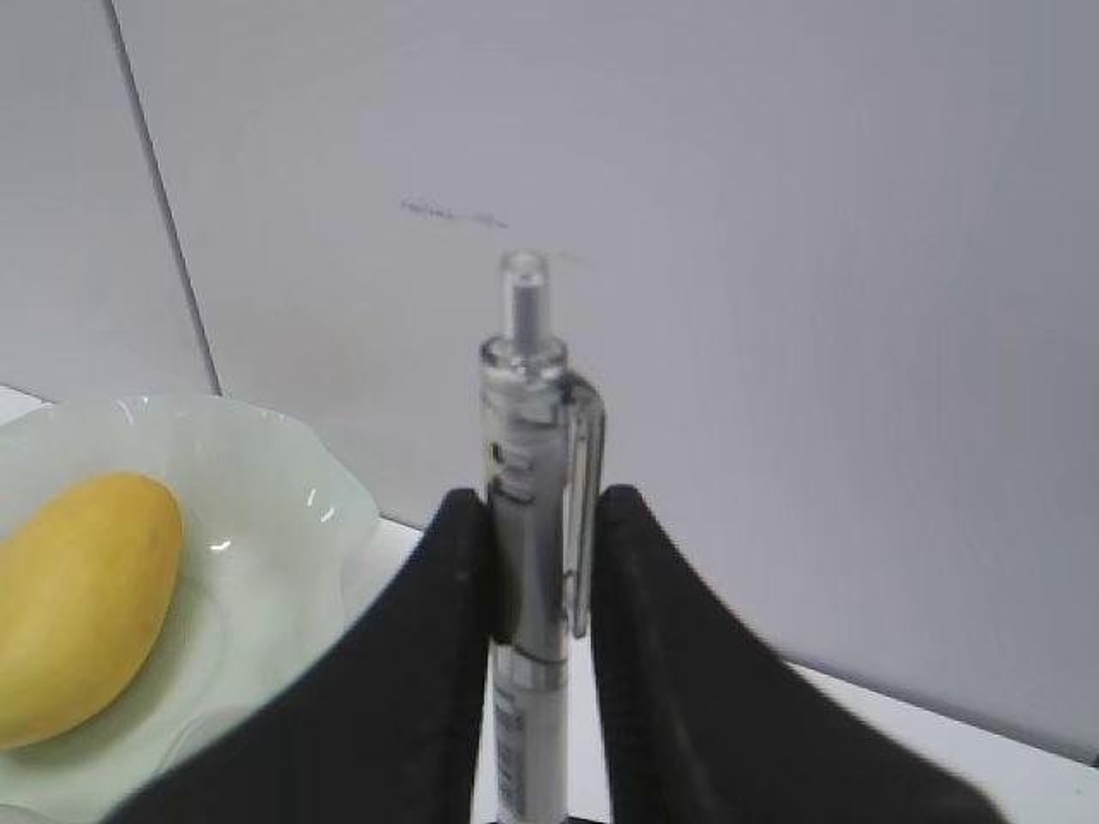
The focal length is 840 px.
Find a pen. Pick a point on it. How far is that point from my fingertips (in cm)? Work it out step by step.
Where the fingertips would meet: pixel (545, 557), depth ≈ 12.1 cm
Pen: pixel (540, 411), depth ≈ 10.0 cm
Ahead = object depth − fingertip depth = 10.0 − 12.1 = -2.1 cm
Right of the fingertips ≈ 0.0 cm
Down from the fingertips ≈ -2.2 cm
Straight-line distance = √(ahead² + right² + down²) = √((-2.1)² + 0.0² + (-2.2)²) = 3.0 cm
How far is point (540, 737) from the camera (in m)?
0.12
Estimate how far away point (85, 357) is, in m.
0.43
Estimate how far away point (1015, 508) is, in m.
0.27
